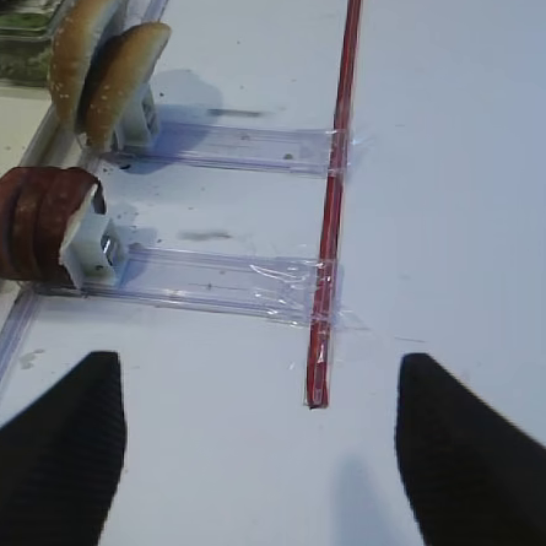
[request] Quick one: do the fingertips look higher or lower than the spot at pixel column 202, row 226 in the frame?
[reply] Lower.
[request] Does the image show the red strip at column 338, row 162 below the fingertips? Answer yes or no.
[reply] No.
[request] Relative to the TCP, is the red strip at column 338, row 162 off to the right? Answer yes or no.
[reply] Yes.
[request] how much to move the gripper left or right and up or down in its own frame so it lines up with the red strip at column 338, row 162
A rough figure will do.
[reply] Right 5 cm and down 3 cm.
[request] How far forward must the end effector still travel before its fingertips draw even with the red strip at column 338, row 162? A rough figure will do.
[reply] 29 cm.
